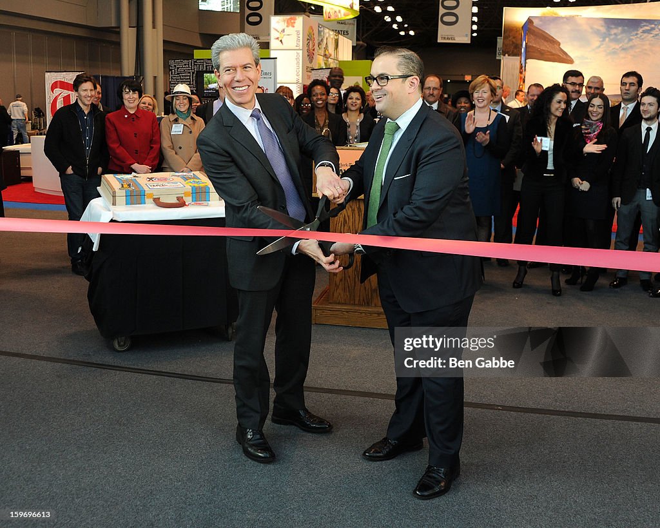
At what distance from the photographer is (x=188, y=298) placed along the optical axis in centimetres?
395

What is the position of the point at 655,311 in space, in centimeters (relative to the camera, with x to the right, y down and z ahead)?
(226, 33, 494)

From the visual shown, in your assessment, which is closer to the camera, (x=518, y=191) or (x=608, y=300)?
(x=608, y=300)

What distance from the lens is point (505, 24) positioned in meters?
14.0

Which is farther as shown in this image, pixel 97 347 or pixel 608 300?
pixel 608 300

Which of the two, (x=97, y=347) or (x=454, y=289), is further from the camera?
(x=97, y=347)

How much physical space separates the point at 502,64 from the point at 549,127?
1070cm

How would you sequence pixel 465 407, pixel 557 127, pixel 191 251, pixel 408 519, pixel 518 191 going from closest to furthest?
pixel 408 519, pixel 465 407, pixel 191 251, pixel 557 127, pixel 518 191

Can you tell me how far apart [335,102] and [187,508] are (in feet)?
17.3

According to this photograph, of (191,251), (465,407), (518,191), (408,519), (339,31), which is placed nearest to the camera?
(408,519)

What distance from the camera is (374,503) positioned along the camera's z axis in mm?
2414

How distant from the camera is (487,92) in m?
5.28

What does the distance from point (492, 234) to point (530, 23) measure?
201 inches

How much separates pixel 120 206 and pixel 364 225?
65.5 inches

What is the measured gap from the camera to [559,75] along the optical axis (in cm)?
1105

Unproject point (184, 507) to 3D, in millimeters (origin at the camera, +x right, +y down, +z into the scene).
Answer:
(-490, 815, 2379)

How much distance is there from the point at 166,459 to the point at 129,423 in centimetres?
39

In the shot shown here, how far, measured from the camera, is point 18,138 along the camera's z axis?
16.0 meters

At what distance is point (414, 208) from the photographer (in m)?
2.23

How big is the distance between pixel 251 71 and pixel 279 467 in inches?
56.9

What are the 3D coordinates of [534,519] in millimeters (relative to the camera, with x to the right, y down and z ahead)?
(674, 840, 2336)

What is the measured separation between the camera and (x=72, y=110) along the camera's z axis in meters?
5.72

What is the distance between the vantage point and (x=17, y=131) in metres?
16.3
